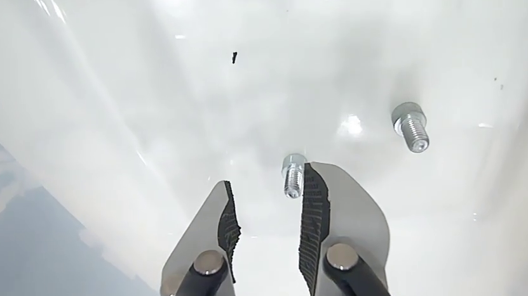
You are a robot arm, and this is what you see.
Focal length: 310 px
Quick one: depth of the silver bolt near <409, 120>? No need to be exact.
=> ~12 cm
